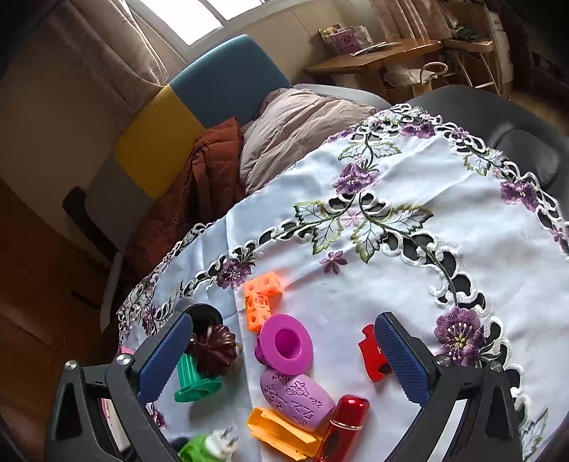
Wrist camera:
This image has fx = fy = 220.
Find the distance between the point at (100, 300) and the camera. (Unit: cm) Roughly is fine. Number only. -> 100
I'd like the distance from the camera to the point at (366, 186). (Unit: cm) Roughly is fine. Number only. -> 25
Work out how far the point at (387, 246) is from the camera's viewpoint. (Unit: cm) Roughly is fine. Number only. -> 20
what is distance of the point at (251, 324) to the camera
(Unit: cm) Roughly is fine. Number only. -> 21
